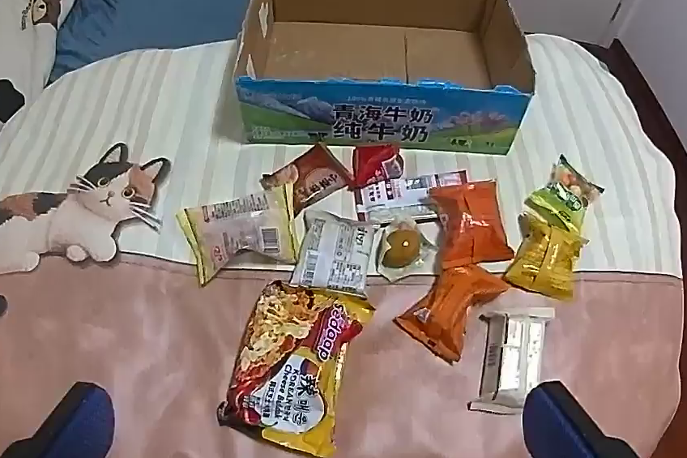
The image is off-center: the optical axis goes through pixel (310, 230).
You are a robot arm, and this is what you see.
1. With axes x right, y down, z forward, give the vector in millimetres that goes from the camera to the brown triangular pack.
(-6, -60, 485)
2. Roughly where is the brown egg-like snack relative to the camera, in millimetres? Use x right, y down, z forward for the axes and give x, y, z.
(77, 3, 447)
